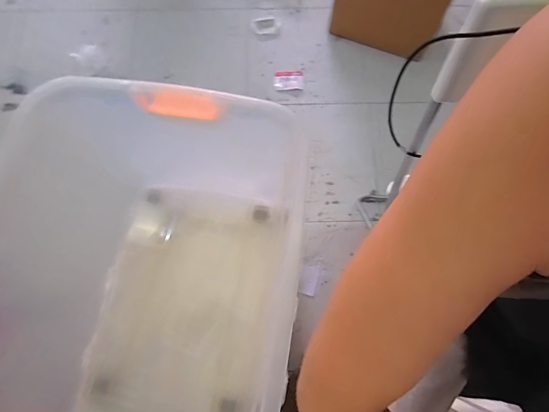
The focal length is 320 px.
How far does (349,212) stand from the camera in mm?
1116

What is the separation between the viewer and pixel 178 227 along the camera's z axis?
30.40 inches

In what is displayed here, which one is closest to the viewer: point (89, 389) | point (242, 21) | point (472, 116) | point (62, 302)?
point (472, 116)

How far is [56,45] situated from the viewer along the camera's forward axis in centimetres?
131.4

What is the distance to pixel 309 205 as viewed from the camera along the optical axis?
43.74 inches

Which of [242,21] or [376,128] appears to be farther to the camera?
[242,21]

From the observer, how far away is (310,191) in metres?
1.127

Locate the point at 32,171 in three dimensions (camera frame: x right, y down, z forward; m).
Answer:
(-0.904, -0.131, 1.218)

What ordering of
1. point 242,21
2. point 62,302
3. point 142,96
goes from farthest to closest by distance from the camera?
1. point 242,21
2. point 62,302
3. point 142,96

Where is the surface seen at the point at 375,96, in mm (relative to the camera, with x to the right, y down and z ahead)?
(392, -422, 1220)

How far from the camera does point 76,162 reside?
1.289 meters

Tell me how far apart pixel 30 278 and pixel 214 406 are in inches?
34.63

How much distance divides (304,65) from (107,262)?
3.668 ft

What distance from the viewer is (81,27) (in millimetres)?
1301

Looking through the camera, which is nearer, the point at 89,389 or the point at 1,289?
the point at 89,389

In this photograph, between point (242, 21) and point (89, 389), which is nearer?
point (89, 389)

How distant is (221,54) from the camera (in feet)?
4.223

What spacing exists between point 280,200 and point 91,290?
808mm

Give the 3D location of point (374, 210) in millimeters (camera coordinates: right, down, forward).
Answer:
(348, 16, 1093)

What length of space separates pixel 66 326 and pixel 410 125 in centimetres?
147.7

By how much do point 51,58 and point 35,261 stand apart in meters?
0.825

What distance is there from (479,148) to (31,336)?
1.344m

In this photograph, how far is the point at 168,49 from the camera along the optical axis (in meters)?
1.269
